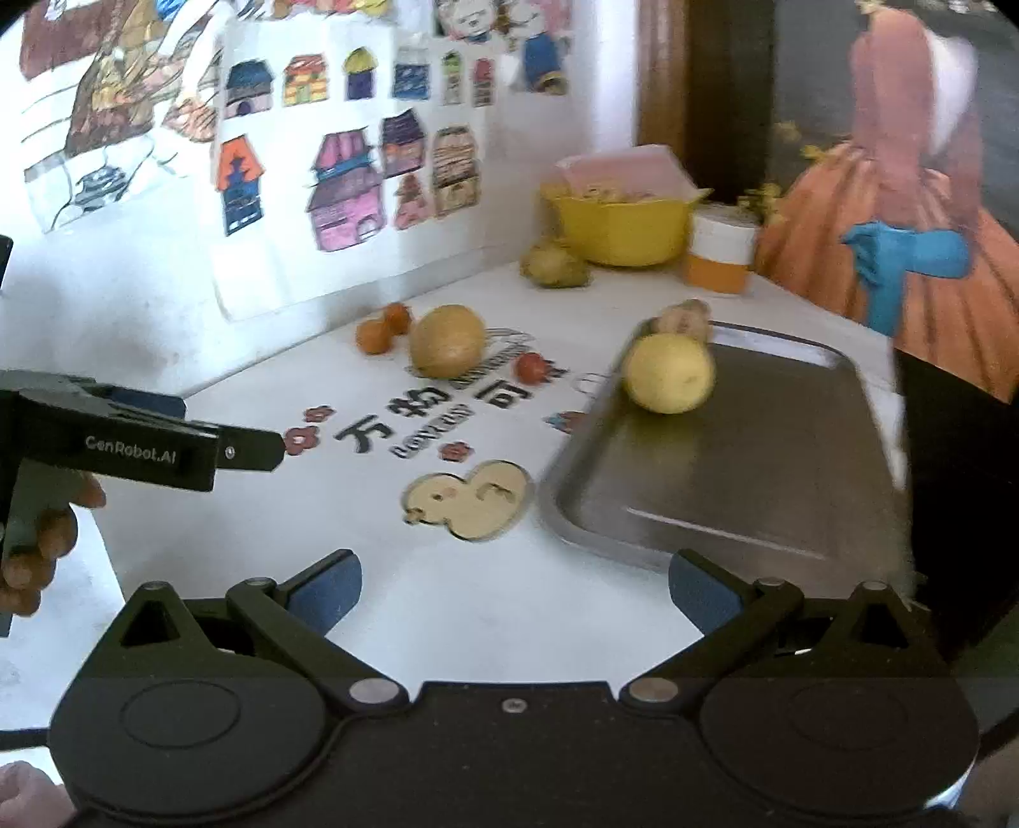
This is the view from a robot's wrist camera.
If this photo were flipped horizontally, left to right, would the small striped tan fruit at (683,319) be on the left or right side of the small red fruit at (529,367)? left
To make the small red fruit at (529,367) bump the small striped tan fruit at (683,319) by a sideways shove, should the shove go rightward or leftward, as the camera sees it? rightward
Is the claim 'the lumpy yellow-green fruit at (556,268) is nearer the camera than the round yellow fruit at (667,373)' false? yes
